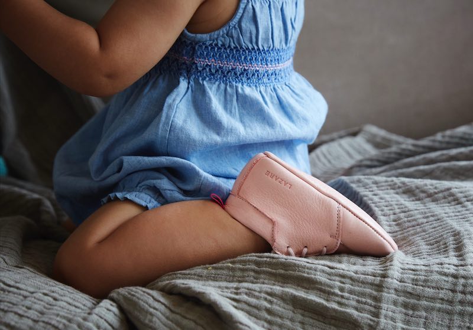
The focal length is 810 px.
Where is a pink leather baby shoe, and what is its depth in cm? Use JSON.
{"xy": [302, 212], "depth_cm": 55.7}
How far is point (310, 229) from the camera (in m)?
0.557
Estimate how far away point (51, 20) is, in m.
0.553
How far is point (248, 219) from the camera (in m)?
0.562
